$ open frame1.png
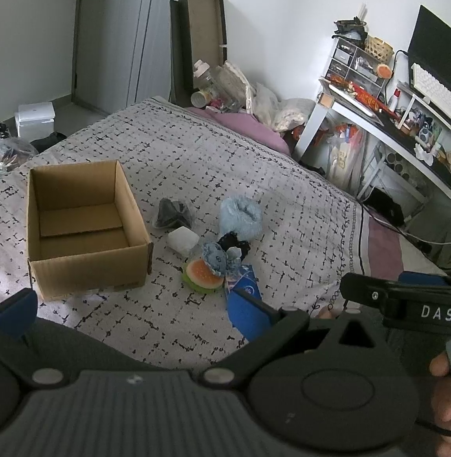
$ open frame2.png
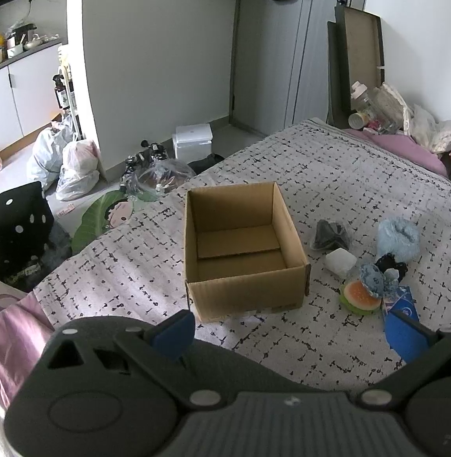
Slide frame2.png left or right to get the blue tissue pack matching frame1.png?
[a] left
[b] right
a
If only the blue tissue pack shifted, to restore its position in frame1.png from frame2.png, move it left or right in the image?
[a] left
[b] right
a
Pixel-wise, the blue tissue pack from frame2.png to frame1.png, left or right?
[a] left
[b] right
a
